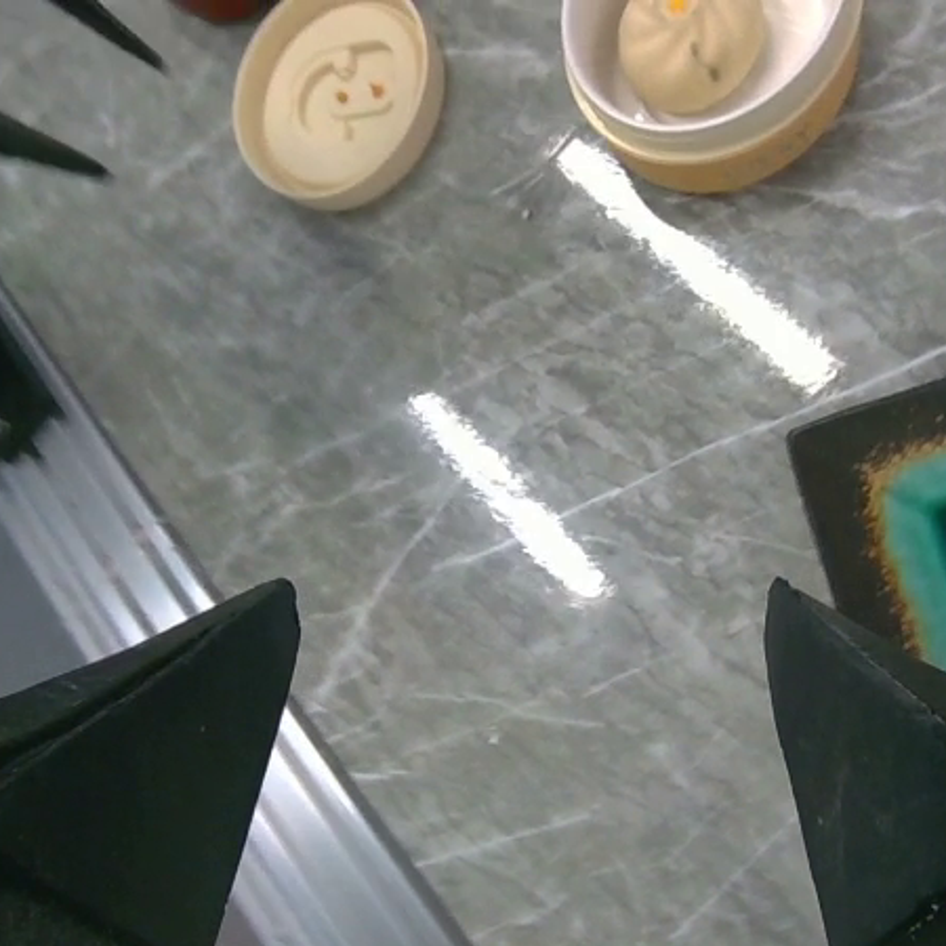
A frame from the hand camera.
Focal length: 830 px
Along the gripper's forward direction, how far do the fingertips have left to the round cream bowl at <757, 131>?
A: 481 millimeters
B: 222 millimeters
B

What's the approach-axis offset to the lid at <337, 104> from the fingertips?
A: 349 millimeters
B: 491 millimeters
A

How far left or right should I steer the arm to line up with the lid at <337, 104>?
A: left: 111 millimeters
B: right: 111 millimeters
A

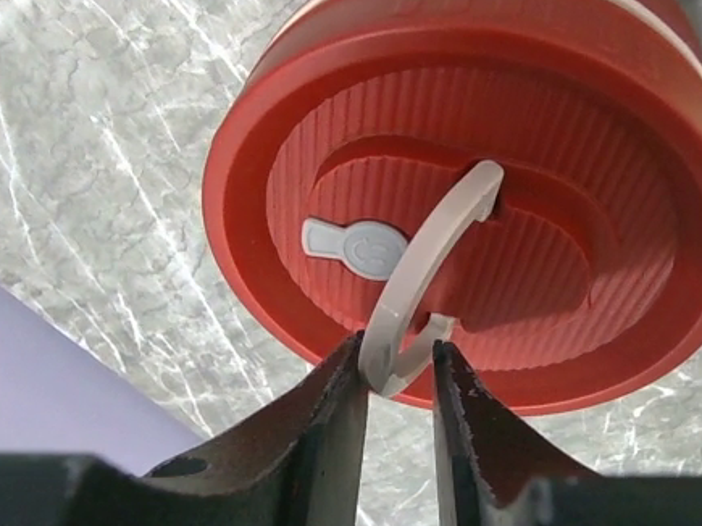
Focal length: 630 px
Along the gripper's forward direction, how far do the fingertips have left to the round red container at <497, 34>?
11 millimeters

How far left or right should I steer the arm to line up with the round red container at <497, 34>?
Right: 17 millimeters

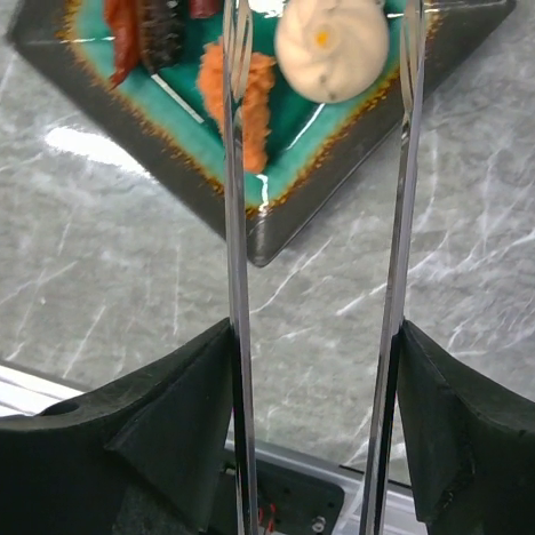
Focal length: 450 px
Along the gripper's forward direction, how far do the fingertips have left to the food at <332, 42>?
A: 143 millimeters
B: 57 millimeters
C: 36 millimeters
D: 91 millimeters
A

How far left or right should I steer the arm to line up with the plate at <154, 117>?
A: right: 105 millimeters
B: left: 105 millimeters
B

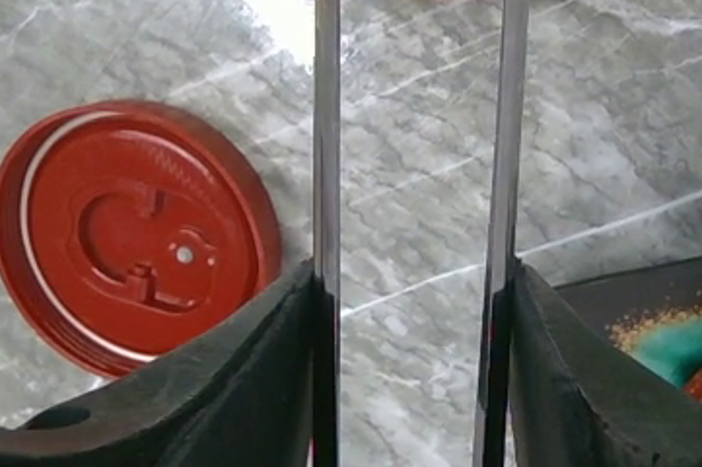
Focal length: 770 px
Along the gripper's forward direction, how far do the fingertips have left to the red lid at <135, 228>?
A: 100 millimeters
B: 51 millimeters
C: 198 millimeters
A

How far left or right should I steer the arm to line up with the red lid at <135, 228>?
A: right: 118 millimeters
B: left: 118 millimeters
B

